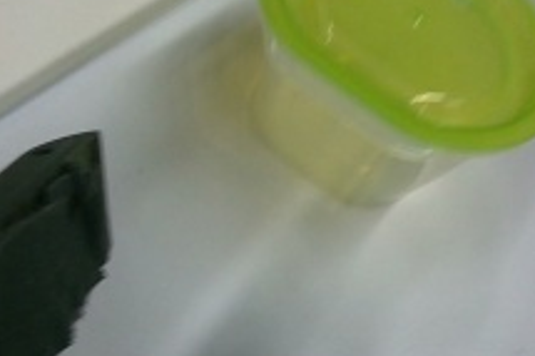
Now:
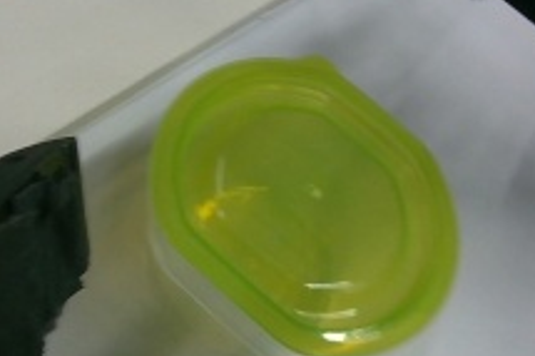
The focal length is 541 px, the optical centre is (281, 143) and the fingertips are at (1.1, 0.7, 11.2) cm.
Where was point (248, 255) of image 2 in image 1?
[365, 70]
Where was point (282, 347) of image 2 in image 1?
[411, 139]
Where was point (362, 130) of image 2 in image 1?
out of view
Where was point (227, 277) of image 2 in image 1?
[348, 77]
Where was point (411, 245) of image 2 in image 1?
[514, 66]
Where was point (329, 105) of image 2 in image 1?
out of view
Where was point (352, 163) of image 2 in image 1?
[444, 0]
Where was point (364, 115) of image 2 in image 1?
out of view
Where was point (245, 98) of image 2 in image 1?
out of view
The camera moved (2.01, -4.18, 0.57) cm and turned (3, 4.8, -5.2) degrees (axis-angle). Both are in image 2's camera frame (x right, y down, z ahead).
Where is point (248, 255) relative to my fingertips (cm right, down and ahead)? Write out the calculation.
Same point in image 1: (365, 70)
Lens distortion: small
Corrected for the turn = (365, 70) rotated by (-3, -4.8, 5.2) degrees = (324, 105)
Shift in y = 105 − 255 = -150 px
Pixels from centre = 105 − 143 = -38 px
Depth = (focal length × move down − pixels from centre × move ahead) / shift = (541 × (-4.18) − (-38) × 0.57) / (-150) = (-2261.38 − (-21.66)) / (-150) = -2239.72 / (-150) = 14.9 cm
Right of the camera = (x − centre x) × depth / focal length = (248 − 281) × 14.9 / 541 = -0.9 cm
Down from the camera = (y − centre y) × depth / focal length = (255 − 143) × 14.9 / 541 = 3.1 cm
From the fingertips = (right, down, depth) − fingertips = (-0.9, 3.1, 14.9) − (1.1, 0.7, 11.2) = (-2.0, 2.4, 3.7) cm
If I closed now, would that point be between the fingertips? no
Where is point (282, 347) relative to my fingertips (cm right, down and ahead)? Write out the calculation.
Same point in image 1: (411, 139)
Lens distortion: small
Corrected for the turn = (411, 139) rotated by (-3, -4.8, 5.2) degrees = (363, 177)
Shift in y = 177 − 347 = -170 px
Pixels from centre = 177 − 143 = 34 px
Depth = (focal length × move down − pixels from centre × move ahead) / shift = (541 × (-4.18) − 34 × 0.57) / (-170) = (-2261.38 − 19.38) / (-170) = -2280.76 / (-170) = 13.4 cm
Right of the camera = (x − centre x) × depth / focal length = (282 − 281) × 13.4 / 541 = 0.0 cm
Down from the camera = (y − centre y) × depth / focal length = (347 − 143) × 13.4 / 541 = 5.1 cm
From the fingertips = (right, down, depth) − fingertips = (0.0, 5.1, 13.4) − (1.1, 0.7, 11.2) = (-1.1, 4.4, 2.2) cm
If I closed now, would that point be between the fingertips? no
